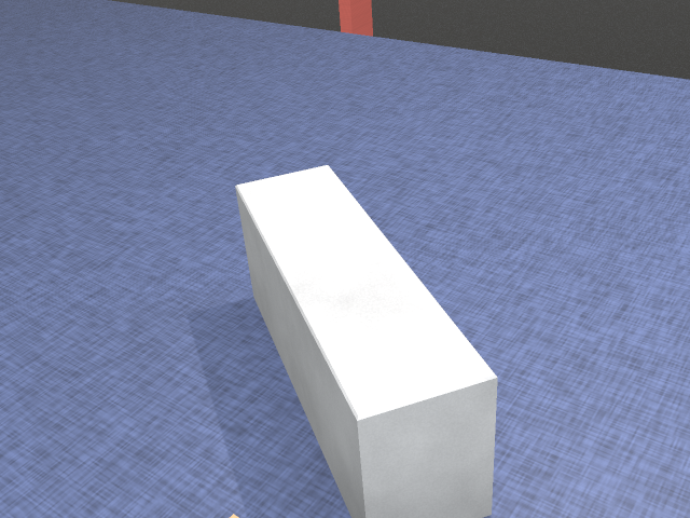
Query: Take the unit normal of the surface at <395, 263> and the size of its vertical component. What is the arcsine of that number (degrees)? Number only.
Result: 90
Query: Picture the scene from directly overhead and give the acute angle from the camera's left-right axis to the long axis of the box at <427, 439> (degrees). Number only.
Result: 71
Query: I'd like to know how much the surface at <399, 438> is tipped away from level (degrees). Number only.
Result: 90
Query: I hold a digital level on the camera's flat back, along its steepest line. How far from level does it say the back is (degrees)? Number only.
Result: 57
